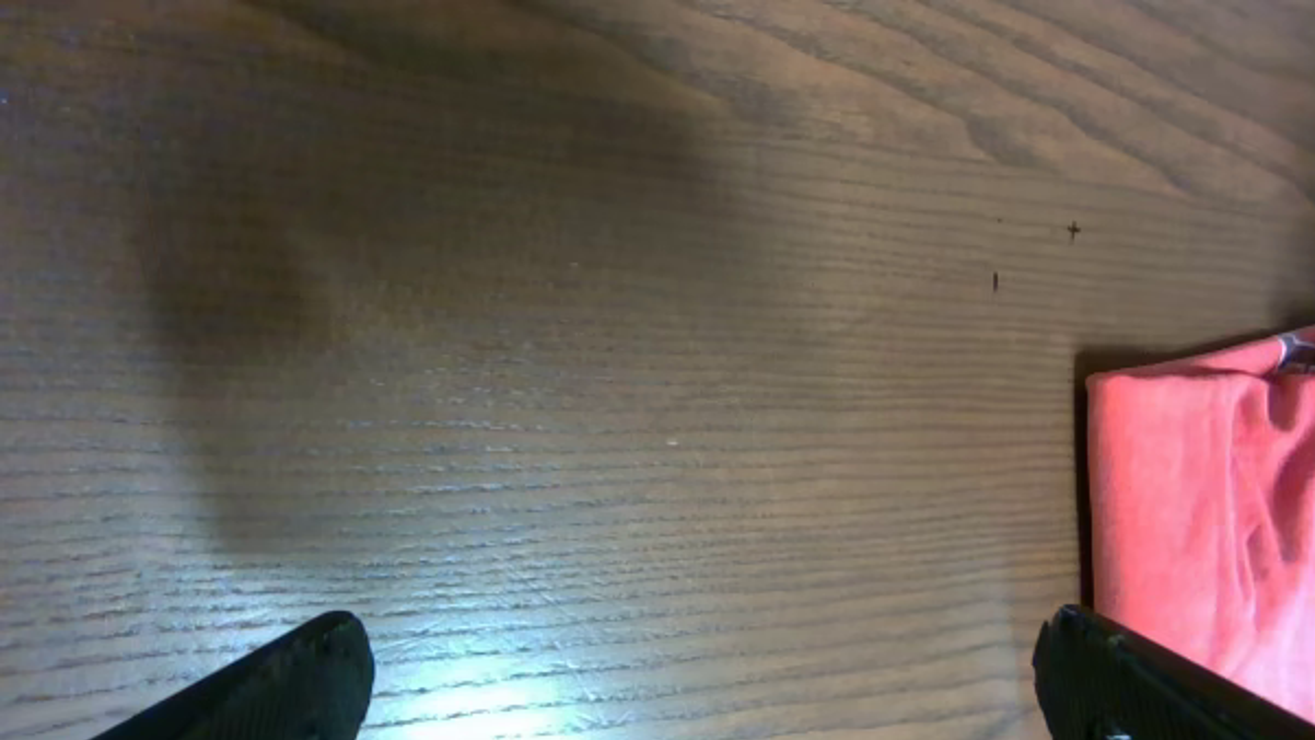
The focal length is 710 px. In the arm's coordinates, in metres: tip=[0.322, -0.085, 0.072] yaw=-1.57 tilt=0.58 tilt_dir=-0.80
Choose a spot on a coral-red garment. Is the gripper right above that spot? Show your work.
Coral-red garment: at (1241, 434)
Where the gripper would land: (552, 513)
Gap right in the picture ≈ 0.242 m
Gap up in the picture ≈ 0.012 m
Picture right, in the arm's axes = (cos(yaw), sin(yaw)) = (cos(-1.57), sin(-1.57)) = (0.001, -1.000)
Picture up, in the arm's axes = (-sin(yaw), cos(yaw)) = (1.000, 0.001)
Move = gap right * picture right + gap up * picture up = 0.242 * (0.001, -1.000) + 0.012 * (1.000, 0.001) = (0.012, -0.242) m
New position = tip + move = (0.322, -0.085) + (0.012, -0.242) = (0.334, -0.327) m
Distance to move = sqrt(0.012^2 + (-0.242)^2) = 0.242 m
Lined up (within 0.02 m)? 0.242 >= 0.02, so no
